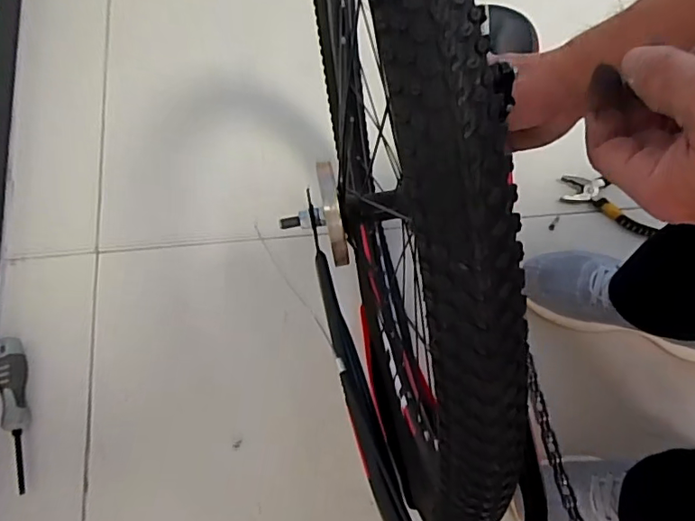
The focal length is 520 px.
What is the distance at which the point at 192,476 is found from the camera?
27.90 inches

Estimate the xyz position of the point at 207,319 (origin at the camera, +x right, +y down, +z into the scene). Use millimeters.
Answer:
(-197, 86, 773)

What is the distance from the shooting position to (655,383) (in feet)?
2.09

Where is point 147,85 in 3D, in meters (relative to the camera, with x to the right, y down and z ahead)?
(-0.276, -0.243, 0.798)

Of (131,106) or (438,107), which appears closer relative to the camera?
(438,107)

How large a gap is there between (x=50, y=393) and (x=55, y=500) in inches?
5.26

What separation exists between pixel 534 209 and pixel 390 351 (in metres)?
0.31

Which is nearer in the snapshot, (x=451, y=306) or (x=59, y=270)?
(x=451, y=306)

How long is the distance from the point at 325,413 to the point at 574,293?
0.41 metres

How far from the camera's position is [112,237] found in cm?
76.4

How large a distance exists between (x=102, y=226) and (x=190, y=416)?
0.944 feet

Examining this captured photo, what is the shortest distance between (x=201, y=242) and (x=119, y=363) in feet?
0.63

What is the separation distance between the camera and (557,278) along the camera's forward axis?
2.113 feet

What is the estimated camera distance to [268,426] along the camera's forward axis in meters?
0.77

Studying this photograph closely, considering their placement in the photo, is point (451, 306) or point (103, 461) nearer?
point (451, 306)

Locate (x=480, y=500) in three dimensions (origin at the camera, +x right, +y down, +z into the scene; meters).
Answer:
(0.079, 0.144, 0.298)

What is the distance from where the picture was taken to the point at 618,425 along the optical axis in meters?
0.63

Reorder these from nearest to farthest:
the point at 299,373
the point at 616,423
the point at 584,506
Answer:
the point at 584,506 < the point at 616,423 < the point at 299,373

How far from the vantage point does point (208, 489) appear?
708 millimetres

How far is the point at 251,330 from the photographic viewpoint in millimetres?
792

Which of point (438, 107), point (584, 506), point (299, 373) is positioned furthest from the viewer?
point (299, 373)

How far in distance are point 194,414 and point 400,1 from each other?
0.66 m

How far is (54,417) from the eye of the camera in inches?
27.67
